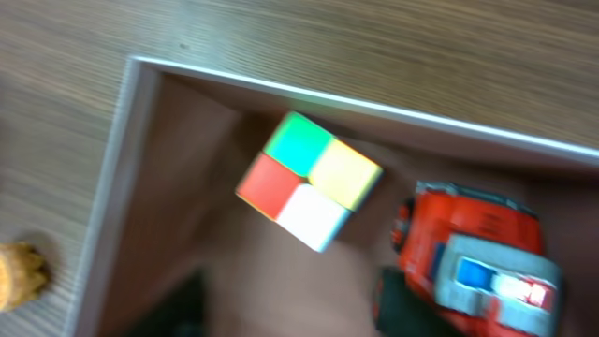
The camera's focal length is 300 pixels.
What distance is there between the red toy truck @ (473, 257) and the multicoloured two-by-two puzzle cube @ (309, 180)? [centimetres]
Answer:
approx 7.5 centimetres
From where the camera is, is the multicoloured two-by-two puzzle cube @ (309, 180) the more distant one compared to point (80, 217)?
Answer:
Nope
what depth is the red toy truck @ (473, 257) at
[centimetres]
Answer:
About 11.8 centimetres from the camera.
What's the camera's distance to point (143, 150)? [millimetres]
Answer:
It's about 134 millimetres away.
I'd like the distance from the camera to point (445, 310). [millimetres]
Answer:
Estimated at 121 millimetres.
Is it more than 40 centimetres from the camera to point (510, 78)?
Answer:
Nope
